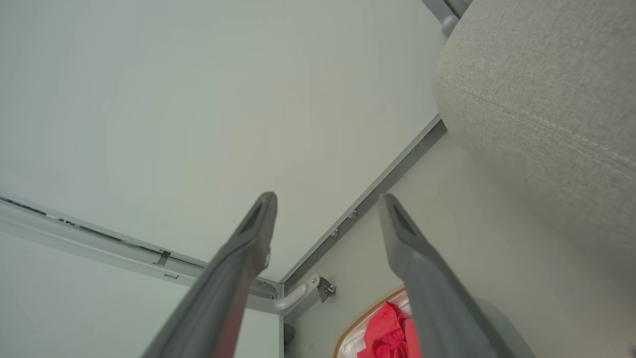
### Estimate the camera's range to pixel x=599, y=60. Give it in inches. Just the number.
6.2

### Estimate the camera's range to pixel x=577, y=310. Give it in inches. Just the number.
13.5

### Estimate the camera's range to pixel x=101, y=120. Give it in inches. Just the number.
22.0

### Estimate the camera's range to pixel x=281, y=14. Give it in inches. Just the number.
19.7

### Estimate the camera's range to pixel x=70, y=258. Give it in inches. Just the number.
23.8

